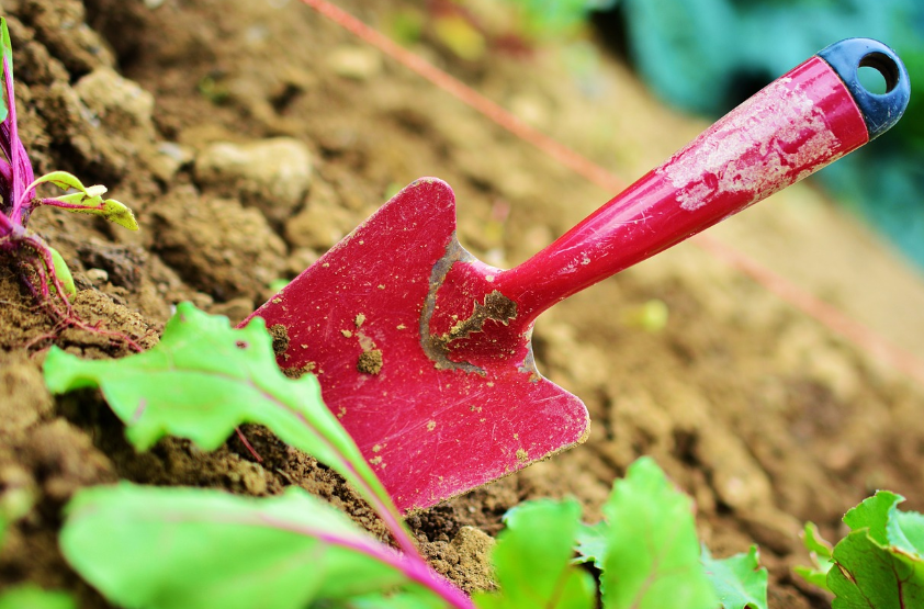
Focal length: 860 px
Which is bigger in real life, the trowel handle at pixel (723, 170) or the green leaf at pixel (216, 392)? the trowel handle
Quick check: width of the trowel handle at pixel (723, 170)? 25 millimetres
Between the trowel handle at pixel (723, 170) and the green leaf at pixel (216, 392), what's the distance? 154 millimetres
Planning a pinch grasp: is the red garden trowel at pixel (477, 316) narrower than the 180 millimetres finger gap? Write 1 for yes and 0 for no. 1
